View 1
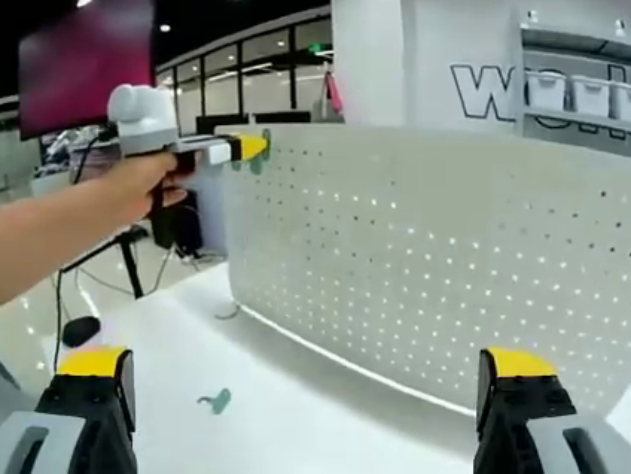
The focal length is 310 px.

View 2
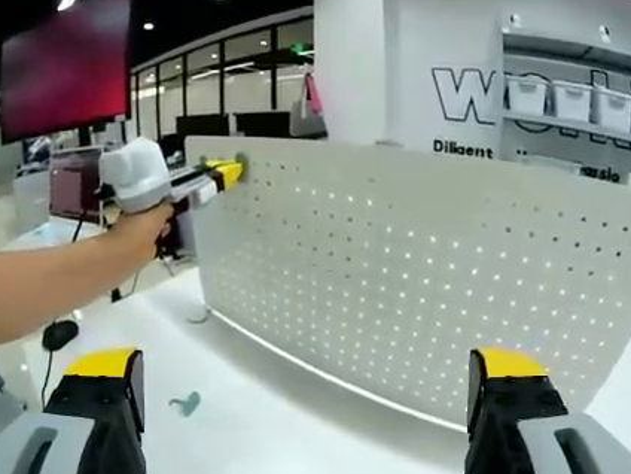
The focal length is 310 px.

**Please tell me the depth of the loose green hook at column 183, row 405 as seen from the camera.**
Approximately 0.4 metres

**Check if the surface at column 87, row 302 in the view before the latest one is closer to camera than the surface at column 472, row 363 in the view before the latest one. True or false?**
False

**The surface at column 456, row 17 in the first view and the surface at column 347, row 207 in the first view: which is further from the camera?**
The surface at column 456, row 17 in the first view

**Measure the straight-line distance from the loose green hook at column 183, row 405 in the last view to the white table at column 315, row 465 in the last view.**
Approximately 0.2 metres

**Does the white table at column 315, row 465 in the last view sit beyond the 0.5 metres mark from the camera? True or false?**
False

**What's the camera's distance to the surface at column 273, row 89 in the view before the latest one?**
Approximately 4.0 metres

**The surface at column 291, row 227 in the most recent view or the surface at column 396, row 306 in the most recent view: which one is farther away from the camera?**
The surface at column 291, row 227 in the most recent view

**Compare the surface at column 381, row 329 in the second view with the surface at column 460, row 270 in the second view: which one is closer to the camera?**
The surface at column 460, row 270 in the second view

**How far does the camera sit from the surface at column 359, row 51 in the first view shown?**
Approximately 2.4 metres

